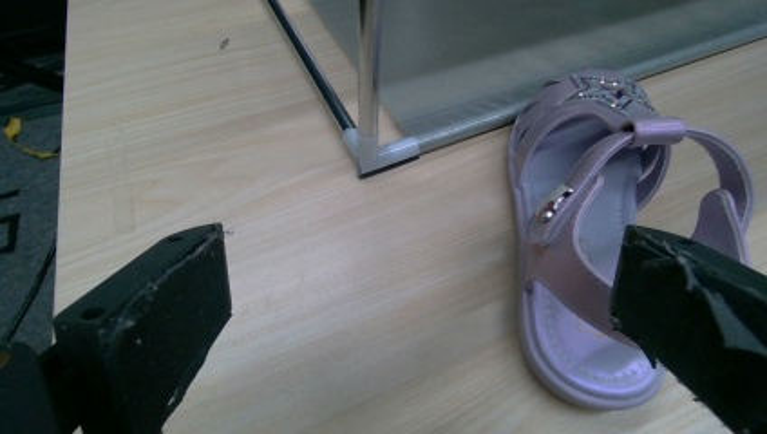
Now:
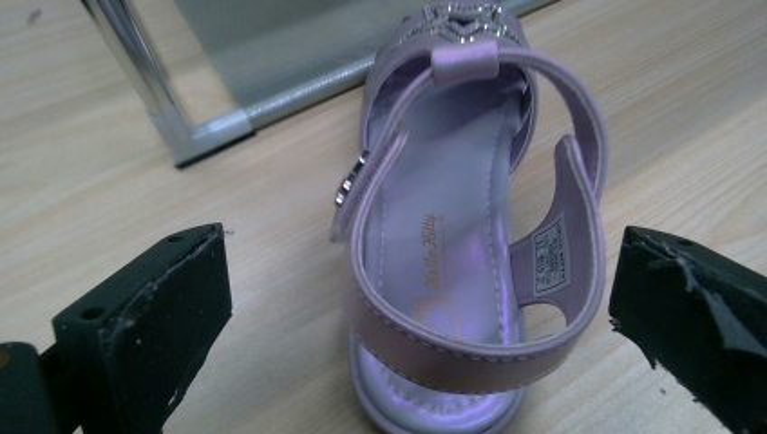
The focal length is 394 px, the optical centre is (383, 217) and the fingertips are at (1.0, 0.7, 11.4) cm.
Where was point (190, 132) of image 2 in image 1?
[377, 150]
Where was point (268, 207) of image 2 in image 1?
[436, 216]
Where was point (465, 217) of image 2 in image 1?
[605, 242]
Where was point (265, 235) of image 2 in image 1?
[435, 238]
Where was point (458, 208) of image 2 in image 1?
[598, 235]
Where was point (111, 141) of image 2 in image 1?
[302, 150]
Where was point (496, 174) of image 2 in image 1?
[626, 211]
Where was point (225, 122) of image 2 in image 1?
[402, 145]
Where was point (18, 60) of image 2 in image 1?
[218, 78]
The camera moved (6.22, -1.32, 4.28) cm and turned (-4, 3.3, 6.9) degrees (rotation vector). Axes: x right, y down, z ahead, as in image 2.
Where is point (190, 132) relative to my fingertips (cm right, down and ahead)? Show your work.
Same point in image 1: (377, 150)
Lens distortion: small
Without the rotation = (377, 150) rotated by (4, -3.3, -6.9) degrees = (344, 124)
Shift in x = 344 - 190 = 154 px
Pixels from centre = 344 - 383 = -39 px
Depth = (focal length * move right - pixels from centre * move ahead) / shift = (394 * 6.22 - (-39) * 4.28) / 154 = (2450.68 - (-166.92)) / 154 = 2617.6 / 154 = 17.0 cm
Right of the camera = (x - centre x) * depth / focal length = (190 - 383) * 17.0 / 394 = -8.3 cm
Down from the camera = (y - centre y) * depth / focal length = (132 - 217) * 17.0 / 394 = -3.7 cm
From the fingertips = (right, down, depth) - fingertips = (-8.3, -3.7, 17.0) - (1.0, 0.7, 11.4) = (-9.3, -4.4, 5.6) cm
Would closing now pinch that exact spot? no
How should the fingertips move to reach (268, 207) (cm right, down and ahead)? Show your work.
Same point in image 1: (436, 216)
Lens distortion: small
Without the rotation = (436, 216) rotated by (4, -3.3, -6.9) degrees = (411, 184)
Shift in x = 411 - 268 = 143 px
Pixels from centre = 411 - 383 = 28 px
Depth = (focal length * move right - pixels from centre * move ahead) / shift = (394 * 6.22 - 28 * 4.28) / 143 = (2450.68 - 119.84) / 143 = 2330.84 / 143 = 16.3 cm
Right of the camera = (x - centre x) * depth / focal length = (268 - 383) * 16.3 / 394 = -4.8 cm
Down from the camera = (y - centre y) * depth / focal length = (207 - 217) * 16.3 / 394 = -0.4 cm
From the fingertips = (right, down, depth) - fingertips = (-4.8, -0.4, 16.3) - (1.0, 0.7, 11.4) = (-5.8, -1.1, 4.9) cm
Would closing now pinch that exact spot? no
